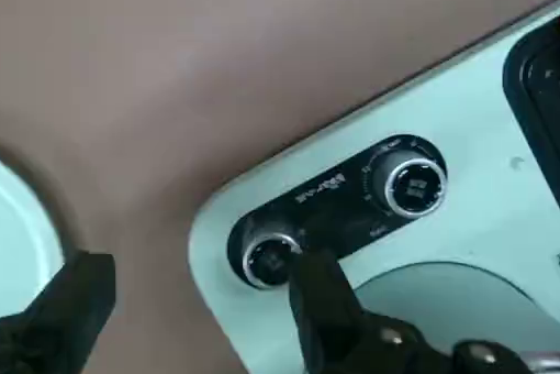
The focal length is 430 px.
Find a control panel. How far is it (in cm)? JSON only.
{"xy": [338, 208], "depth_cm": 22.8}
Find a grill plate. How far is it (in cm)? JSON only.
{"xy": [552, 111], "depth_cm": 22.3}
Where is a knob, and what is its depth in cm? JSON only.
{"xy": [414, 185], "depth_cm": 20.9}
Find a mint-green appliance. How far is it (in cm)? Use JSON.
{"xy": [477, 145], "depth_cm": 22.5}
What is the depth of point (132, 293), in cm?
30.3
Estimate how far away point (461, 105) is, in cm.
22.2
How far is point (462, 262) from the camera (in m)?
0.234
